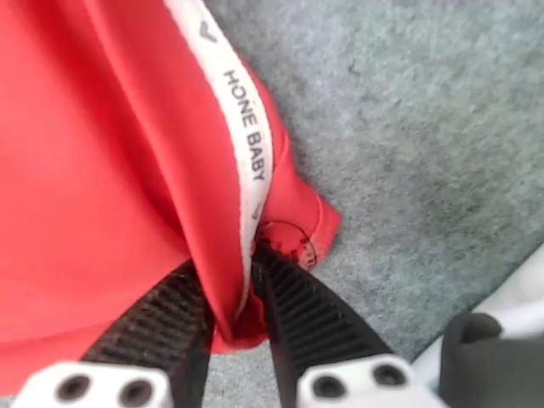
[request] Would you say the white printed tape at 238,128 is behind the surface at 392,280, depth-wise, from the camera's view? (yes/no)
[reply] No.
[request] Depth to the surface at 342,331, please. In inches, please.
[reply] 3.6
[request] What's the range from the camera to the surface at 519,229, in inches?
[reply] 4.3
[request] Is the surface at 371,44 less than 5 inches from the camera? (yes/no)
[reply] Yes.
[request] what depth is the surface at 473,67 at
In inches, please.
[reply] 3.6
